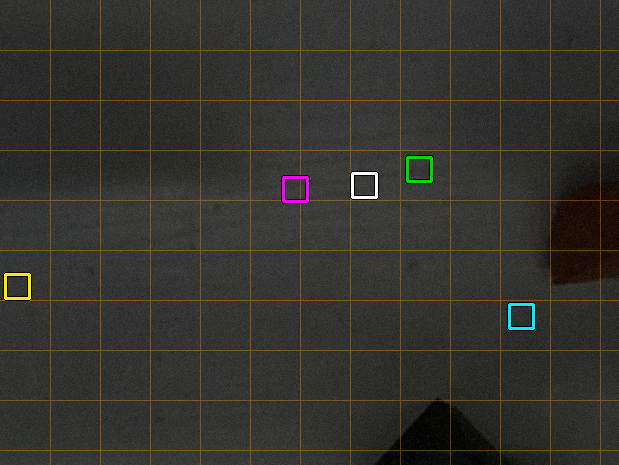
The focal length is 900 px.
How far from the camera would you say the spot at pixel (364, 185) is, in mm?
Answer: 209 mm
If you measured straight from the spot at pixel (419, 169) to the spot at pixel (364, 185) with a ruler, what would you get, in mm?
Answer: 13 mm
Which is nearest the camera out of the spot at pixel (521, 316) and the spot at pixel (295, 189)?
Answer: the spot at pixel (295, 189)
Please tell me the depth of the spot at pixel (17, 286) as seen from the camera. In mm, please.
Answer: 193 mm
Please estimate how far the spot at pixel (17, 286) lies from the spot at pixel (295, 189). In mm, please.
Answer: 65 mm
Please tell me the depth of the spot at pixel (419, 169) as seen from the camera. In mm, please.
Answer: 211 mm
